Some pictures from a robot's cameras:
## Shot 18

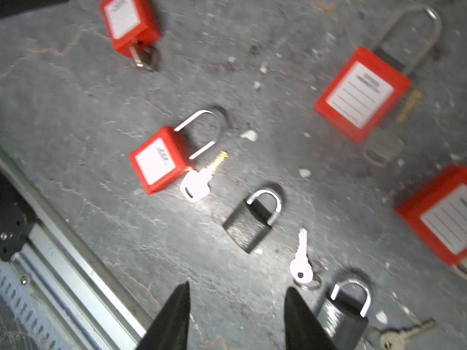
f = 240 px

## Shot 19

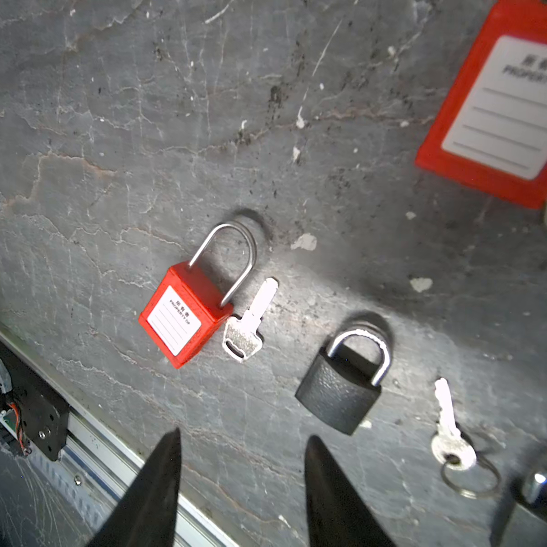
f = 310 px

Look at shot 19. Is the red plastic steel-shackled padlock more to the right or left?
Left
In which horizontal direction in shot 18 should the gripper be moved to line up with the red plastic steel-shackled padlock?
Right
